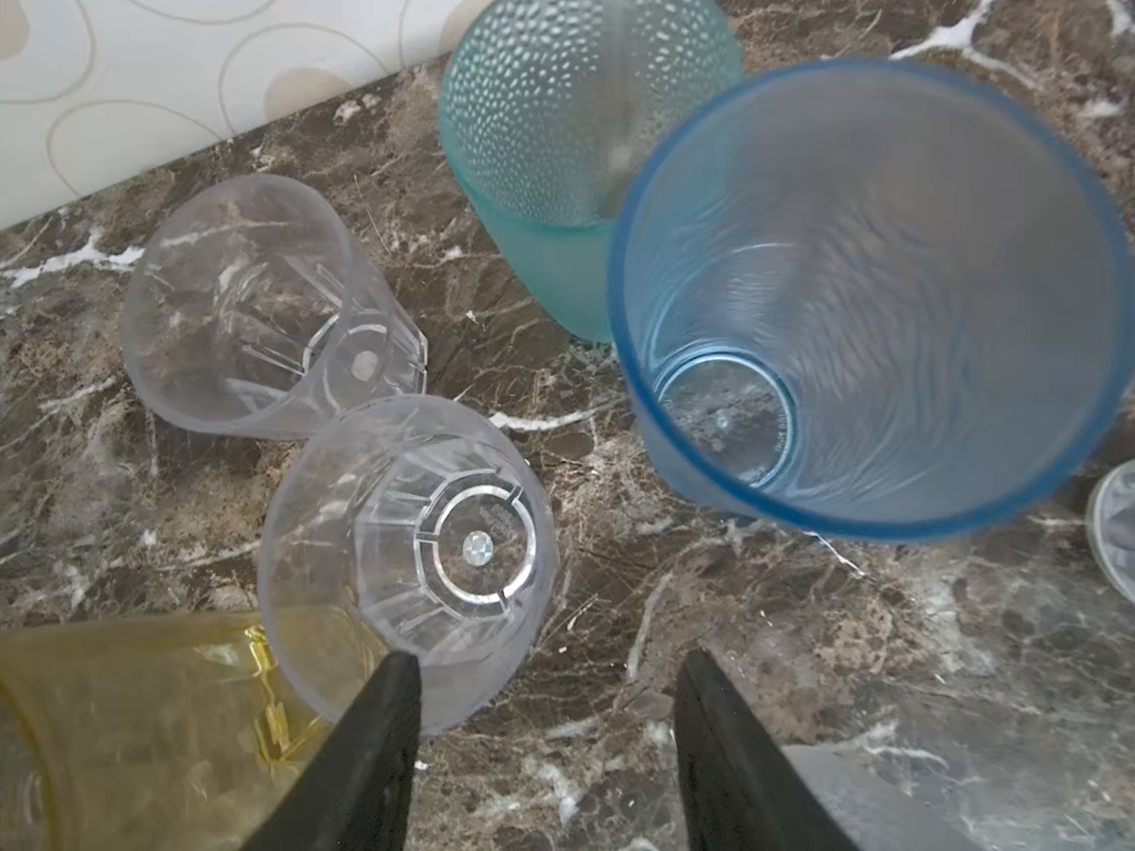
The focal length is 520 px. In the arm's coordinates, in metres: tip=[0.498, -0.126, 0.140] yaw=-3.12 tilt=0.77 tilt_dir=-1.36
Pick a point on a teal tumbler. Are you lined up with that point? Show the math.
Teal tumbler: at (601, 48)
Spot straight below the gripper: (602, 604)
Error right in the picture ≈ 0.013 m
Error up in the picture ≈ 0.151 m
Picture right, in the arm's axes = (cos(yaw), sin(yaw)) = (cos(-3.12), sin(-3.12)) = (-1.000, -0.022)
Picture up, in the arm's axes = (-sin(yaw), cos(yaw)) = (0.022, -1.000)
Move = error right × picture right + error up × picture up = 0.013 × (-1.000, -0.022) + 0.151 × (0.022, -1.000) = (-0.010, -0.151) m
Goal = tip + move = (0.498, -0.126) + (-0.010, -0.151) = (0.488, -0.277) m
Length of the move = √((-0.010)² + (-0.151)²) = 0.151 m
Lined up (within 0.02 m)? 0.151 ≥ 0.02, so no
